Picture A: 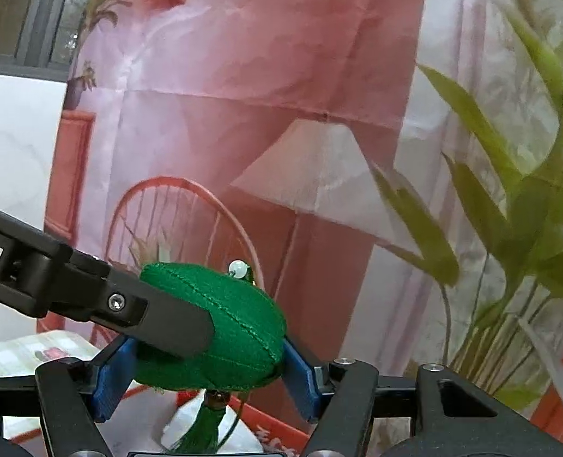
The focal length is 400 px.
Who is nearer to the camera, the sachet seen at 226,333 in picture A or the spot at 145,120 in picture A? The sachet seen at 226,333 in picture A
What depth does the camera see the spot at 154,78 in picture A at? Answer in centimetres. 72.4 cm
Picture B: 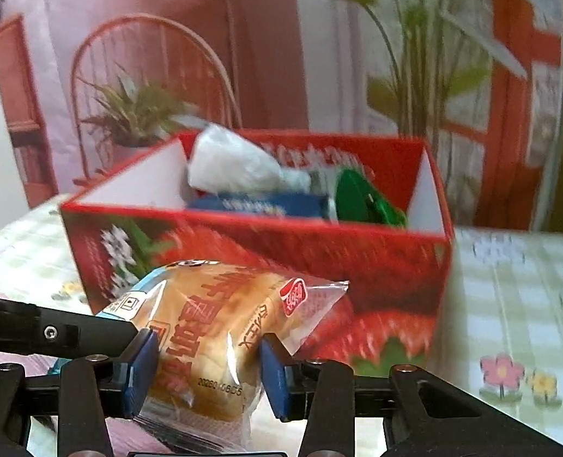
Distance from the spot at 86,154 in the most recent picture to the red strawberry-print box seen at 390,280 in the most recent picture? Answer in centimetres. 79.5 cm
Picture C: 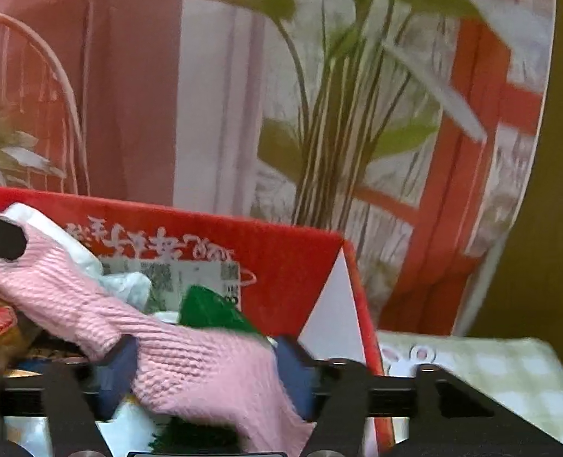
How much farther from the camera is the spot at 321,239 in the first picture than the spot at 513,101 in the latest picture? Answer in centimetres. 17.2 cm
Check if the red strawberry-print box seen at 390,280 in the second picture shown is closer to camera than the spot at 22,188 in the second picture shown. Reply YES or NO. YES
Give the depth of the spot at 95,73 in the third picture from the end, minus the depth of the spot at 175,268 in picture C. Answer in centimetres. 54.4 cm
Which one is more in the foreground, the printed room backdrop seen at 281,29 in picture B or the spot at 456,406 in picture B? The spot at 456,406 in picture B
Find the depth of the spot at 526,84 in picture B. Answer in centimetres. 47.2 cm
